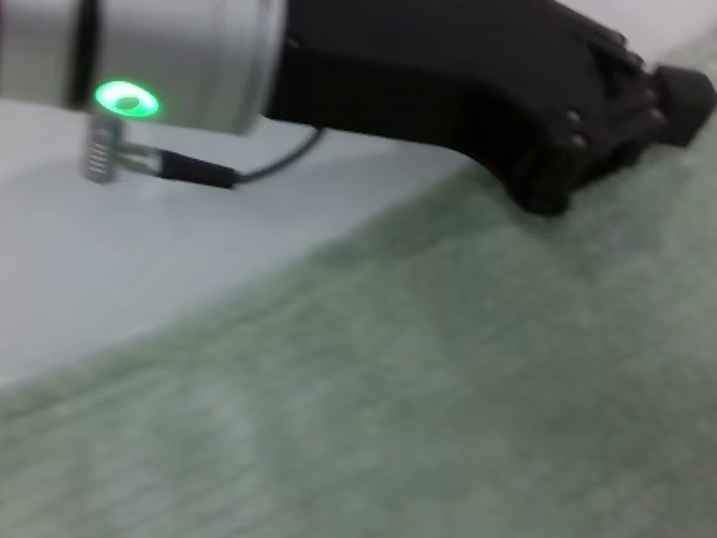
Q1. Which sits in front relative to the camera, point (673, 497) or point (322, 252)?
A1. I'd say point (673, 497).

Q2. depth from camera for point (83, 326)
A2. About 328 millimeters.

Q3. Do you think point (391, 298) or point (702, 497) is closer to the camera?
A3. Point (702, 497) is the nearer one.

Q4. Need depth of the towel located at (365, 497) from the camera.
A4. Depth: 278 millimeters.

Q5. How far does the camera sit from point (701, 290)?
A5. The depth is 300 millimeters.

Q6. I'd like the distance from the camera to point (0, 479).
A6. Maybe 296 millimeters.

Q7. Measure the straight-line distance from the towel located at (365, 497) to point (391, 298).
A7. That's roughly 66 millimeters.

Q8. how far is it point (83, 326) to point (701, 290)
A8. The distance is about 194 millimeters.

